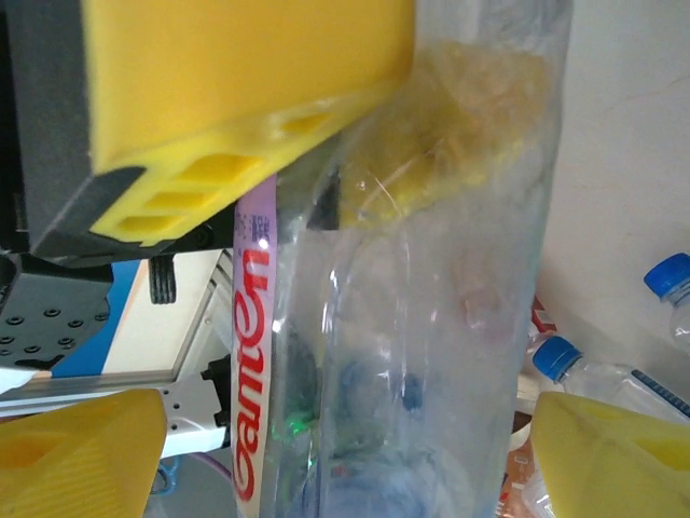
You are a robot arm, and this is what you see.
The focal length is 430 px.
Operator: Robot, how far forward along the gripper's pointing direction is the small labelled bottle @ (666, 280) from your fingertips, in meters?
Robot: 0.165 meters forward.
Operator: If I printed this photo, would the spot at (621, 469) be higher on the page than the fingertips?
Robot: No.
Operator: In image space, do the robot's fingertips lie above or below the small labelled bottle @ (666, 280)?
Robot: The robot's fingertips appear below the small labelled bottle @ (666, 280) in the photo.
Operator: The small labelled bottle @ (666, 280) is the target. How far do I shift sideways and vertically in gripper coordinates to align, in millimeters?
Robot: Shift 203 millimeters to the right and 59 millimeters down.
